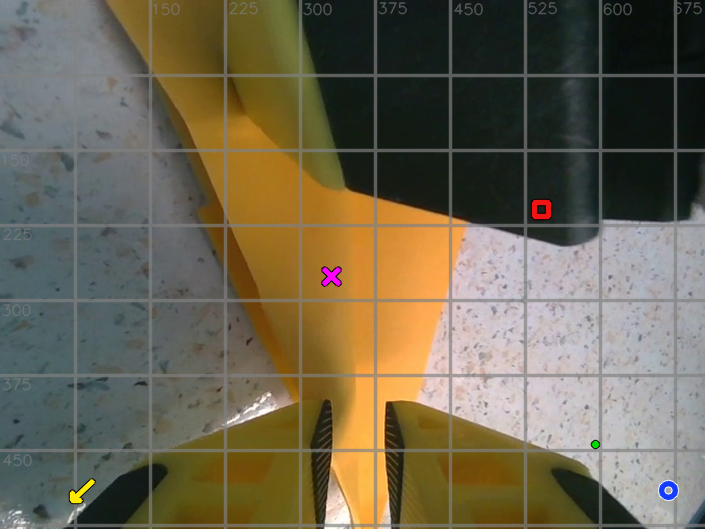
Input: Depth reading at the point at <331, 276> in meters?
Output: 0.099 meters
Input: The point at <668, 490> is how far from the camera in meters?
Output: 0.241 meters
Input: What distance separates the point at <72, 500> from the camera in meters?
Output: 0.086 meters
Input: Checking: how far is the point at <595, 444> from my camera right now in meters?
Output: 0.193 meters
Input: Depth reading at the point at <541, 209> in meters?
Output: 0.053 meters
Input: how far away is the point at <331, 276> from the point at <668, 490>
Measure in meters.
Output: 0.264 meters
